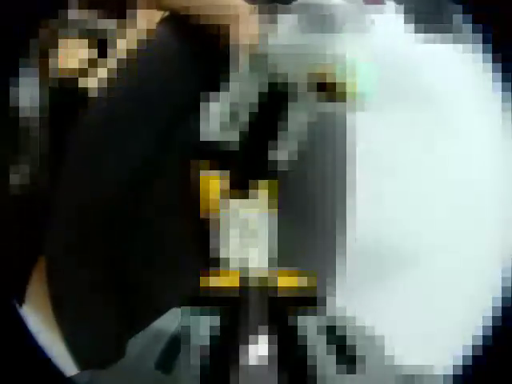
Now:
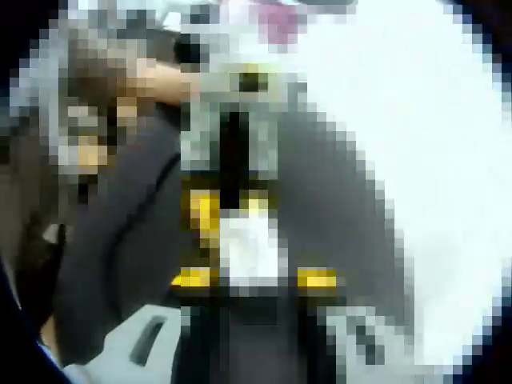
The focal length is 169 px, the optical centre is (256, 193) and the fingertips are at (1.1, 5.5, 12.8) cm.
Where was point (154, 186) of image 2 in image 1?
[154, 143]
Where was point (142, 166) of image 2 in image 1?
[144, 111]
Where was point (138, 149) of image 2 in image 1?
[135, 76]
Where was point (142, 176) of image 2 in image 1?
[141, 126]
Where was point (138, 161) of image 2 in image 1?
[138, 102]
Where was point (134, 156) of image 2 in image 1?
[131, 86]
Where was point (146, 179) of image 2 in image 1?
[147, 134]
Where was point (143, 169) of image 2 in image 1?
[145, 115]
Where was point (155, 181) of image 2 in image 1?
[156, 137]
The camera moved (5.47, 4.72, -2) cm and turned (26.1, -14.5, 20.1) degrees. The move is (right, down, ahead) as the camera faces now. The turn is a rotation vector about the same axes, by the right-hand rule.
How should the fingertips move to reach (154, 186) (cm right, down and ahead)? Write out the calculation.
Match in image 1: (154, 143)
Lens distortion: significant, but it mostly cancels in the depth
Without the rotation = (154, 143) rotated by (-26.1, 14.5, -20.1) degrees = (208, 249)
Shift in y = 249 − 186 = 63 px
Pixels from centre = 249 − 193 = 56 px
Depth = (focal length × move down − pixels from centre × move ahead) ÷ shift = (169 × 4.72 − 56 × (-2)) ÷ 63 = (797.68 − (-112)) ÷ 63 = 909.68 ÷ 63 = 14.4 cm
Right of the camera ≈ -10.0 cm
Down from the camera ≈ -0.7 cm
From the fingertips = (right, down, depth) − fingertips = (-10.0, -0.7, 14.4) − (1.1, 5.5, 12.8) = (-11.1, -6.2, 1.6) cm
Is that point where the fingertips would close? no
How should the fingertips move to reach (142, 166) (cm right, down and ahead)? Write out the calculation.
Match in image 1: (144, 111)
Lens distortion: significant, but it mostly cancels in the depth
Without the rotation = (144, 111) rotated by (-26.1, 14.5, -20.1) degrees = (197, 225)
Shift in y = 225 − 166 = 59 px
Pixels from centre = 225 − 193 = 32 px
Depth = (focal length × move down − pixels from centre × move ahead) ÷ shift = (169 × 4.72 − 32 × (-2)) ÷ 59 = (797.68 − (-64)) ÷ 59 = 861.68 ÷ 59 = 14.6 cm
Right of the camera ≈ -11.8 cm
Down from the camera ≈ -2.7 cm
From the fingertips = (right, down, depth) − fingertips = (-11.8, -2.7, 14.6) − (1.1, 5.5, 12.8) = (-12.9, -8.2, 1.8) cm
Is that point where the fingertips would close? no
